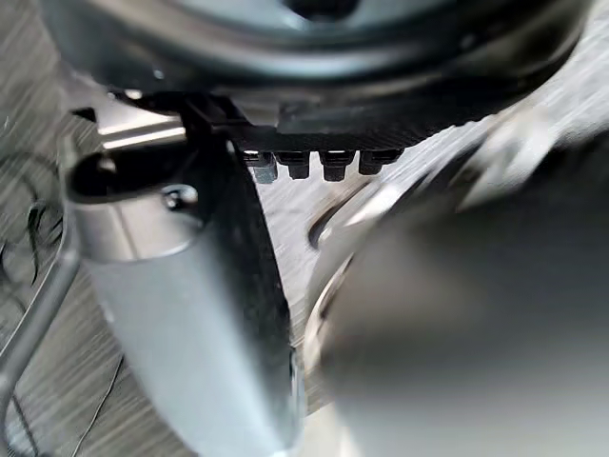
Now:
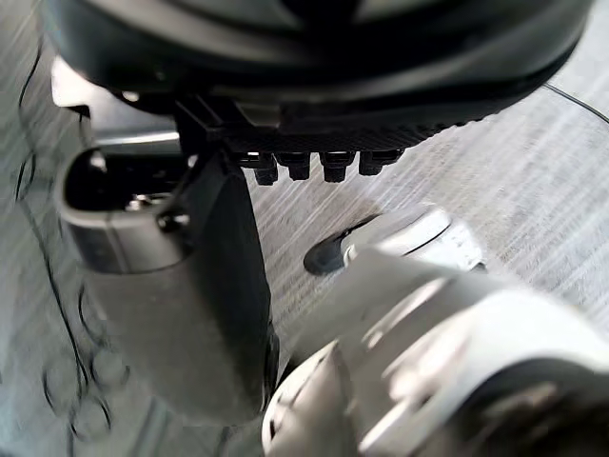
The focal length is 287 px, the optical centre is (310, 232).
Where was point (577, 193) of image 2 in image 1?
[449, 140]
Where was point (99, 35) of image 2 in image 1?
on the gripper
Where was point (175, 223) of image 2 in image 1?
on the gripper
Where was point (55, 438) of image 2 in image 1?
out of view
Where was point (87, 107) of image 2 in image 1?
on the gripper
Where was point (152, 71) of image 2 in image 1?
on the gripper
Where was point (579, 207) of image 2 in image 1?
[447, 153]
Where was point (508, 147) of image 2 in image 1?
hidden
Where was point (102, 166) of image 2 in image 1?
on the gripper
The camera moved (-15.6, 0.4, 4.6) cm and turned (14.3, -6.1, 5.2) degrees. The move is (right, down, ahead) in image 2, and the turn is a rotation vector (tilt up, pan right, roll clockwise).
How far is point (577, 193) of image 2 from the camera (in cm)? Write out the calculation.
Match in image 1: (449, 140)
Lens distortion: small
Corrected for the turn = (449, 140) rotated by (-14.3, 6.1, -5.2) degrees = (474, 198)
Disparity in x = 474 - 577 = -103 px
Pixels from centre = 474 - 310 = 164 px
Depth = (focal length × move right - pixels from centre × move ahead) / disparity = (287 × (-15.6) - 164 × 4.6) / (-103) = (-4477.2 - 754.4) / (-103) = -5231.6 / (-103) = 50.8 cm
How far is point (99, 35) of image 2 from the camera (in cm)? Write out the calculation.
Match in image 1: it moves with the camera, so can't triangulate
Depth ≈ 4.0 cm
